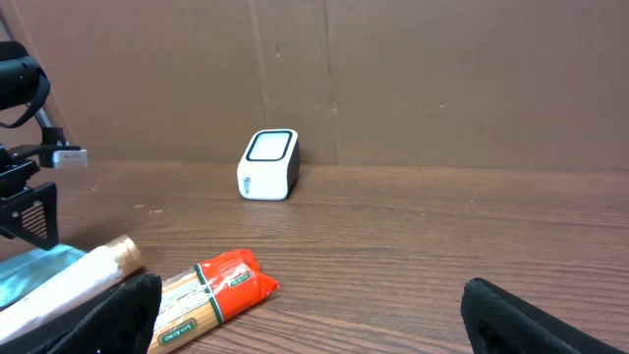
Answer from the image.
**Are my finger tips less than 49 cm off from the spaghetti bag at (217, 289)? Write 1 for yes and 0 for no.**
1

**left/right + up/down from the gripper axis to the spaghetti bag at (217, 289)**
Left 9.5 cm, then down 16.4 cm

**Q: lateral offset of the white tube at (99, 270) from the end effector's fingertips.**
Left 24.3 cm

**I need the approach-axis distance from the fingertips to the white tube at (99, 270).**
Approx. 20.9 cm

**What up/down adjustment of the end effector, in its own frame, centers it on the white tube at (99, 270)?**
Down 17.7 cm

